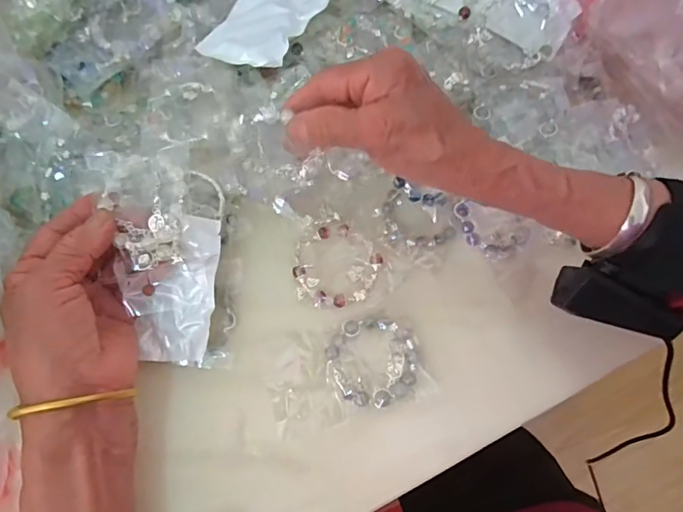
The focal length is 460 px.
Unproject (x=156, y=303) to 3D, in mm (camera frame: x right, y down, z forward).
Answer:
(-115, 29, 285)

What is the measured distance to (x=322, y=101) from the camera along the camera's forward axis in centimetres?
27.2

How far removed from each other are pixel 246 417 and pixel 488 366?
0.16 meters

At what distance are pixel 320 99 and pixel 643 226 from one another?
0.19 meters

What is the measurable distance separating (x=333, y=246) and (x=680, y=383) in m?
1.12

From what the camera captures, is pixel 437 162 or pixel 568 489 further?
pixel 568 489

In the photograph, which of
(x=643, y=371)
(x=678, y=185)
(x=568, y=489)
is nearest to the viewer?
(x=678, y=185)

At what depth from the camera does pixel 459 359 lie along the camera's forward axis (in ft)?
1.00

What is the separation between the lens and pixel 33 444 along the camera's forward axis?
0.22 meters

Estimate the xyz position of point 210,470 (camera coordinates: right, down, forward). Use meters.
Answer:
(-0.080, 0.132, 0.281)

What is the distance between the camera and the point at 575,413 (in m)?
1.20

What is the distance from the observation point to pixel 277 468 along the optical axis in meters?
0.28

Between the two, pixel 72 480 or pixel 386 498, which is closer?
pixel 72 480

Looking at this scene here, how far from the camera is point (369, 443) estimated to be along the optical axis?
0.29 m

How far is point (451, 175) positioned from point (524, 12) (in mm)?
207

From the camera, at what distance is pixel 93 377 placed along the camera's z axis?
0.24 m

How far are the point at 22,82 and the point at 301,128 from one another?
0.24 meters

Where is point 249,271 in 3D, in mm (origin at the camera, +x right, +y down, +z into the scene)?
(-66, 11, 326)

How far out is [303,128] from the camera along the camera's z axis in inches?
10.61

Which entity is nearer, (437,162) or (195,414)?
(437,162)

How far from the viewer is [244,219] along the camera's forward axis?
0.34 meters

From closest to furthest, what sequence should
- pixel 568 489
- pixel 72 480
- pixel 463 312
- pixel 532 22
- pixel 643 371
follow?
1. pixel 72 480
2. pixel 463 312
3. pixel 532 22
4. pixel 568 489
5. pixel 643 371

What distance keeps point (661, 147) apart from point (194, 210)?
37.4 cm
